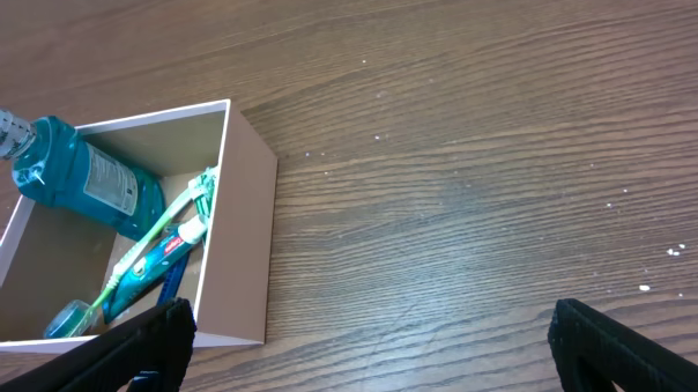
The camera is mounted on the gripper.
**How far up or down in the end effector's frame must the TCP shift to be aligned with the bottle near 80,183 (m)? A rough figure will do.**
Move 0.06 meters down.

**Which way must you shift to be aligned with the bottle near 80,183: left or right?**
My answer: left.

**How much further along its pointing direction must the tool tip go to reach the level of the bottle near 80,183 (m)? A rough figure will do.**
Close to 0.21 meters.

